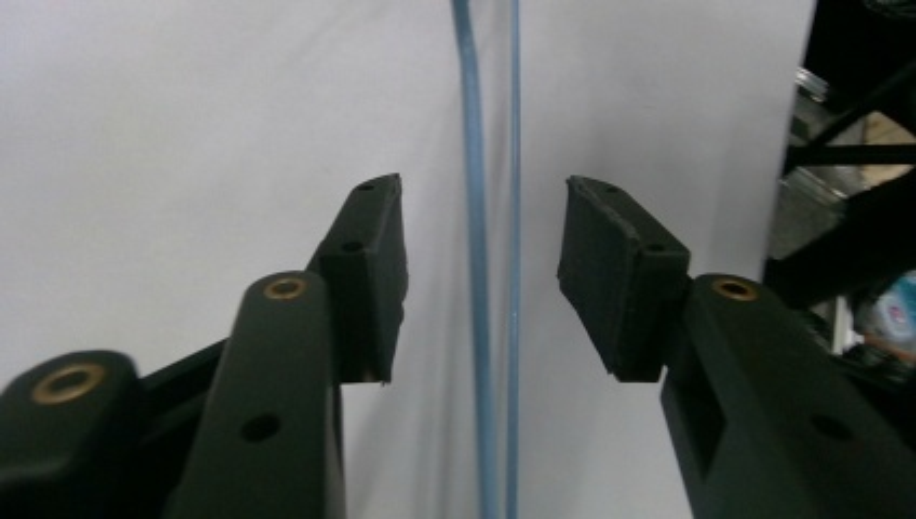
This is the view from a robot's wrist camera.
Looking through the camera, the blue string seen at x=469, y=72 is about 10.2 in away.
